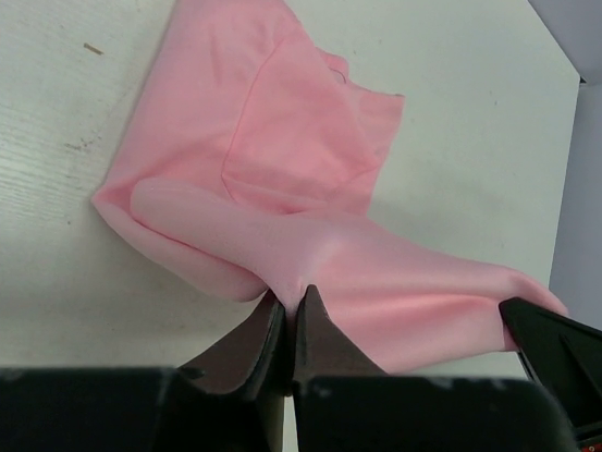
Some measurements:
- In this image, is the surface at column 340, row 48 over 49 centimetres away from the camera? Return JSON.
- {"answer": false}
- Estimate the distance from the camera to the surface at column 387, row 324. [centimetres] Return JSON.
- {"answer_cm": 20.3}
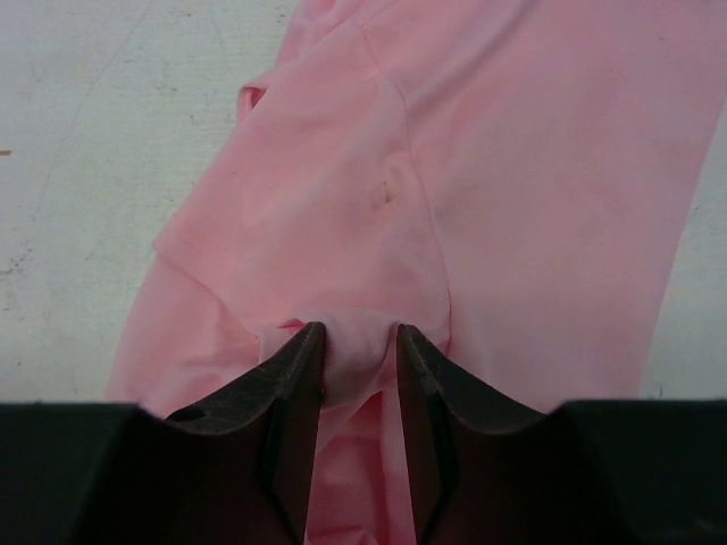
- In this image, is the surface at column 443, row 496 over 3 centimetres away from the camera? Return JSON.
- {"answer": true}
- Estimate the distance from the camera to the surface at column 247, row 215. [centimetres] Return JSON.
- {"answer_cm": 19.0}
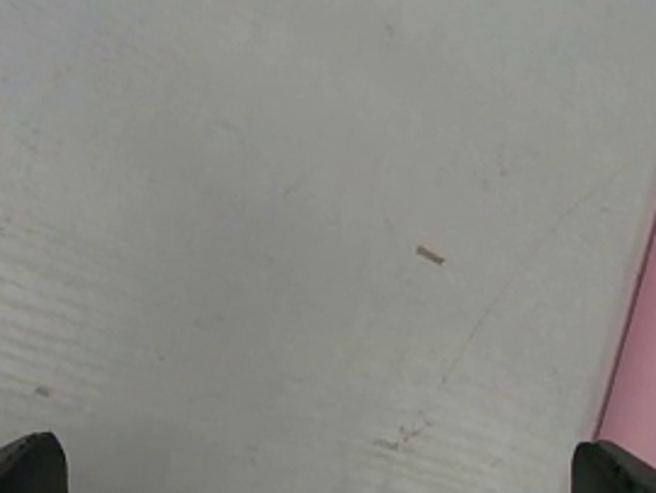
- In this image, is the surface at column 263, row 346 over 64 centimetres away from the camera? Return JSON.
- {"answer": false}
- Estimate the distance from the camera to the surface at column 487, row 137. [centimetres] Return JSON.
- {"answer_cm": 31.0}
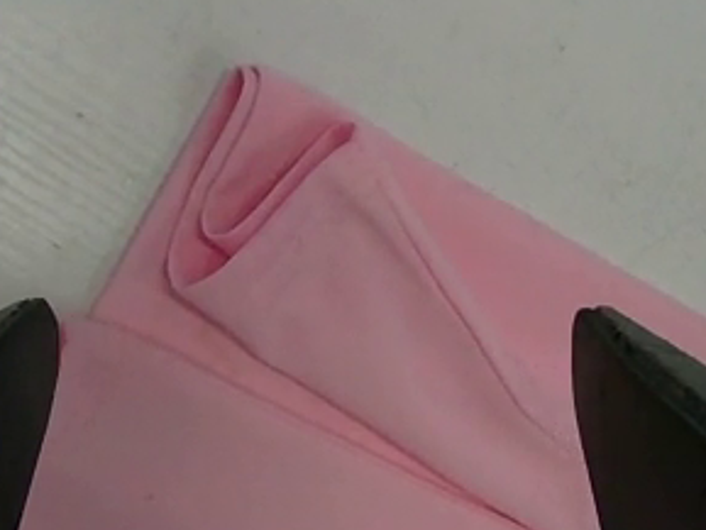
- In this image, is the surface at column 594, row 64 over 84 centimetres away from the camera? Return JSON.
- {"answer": false}
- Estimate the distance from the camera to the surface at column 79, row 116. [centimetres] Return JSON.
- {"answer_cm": 25.9}
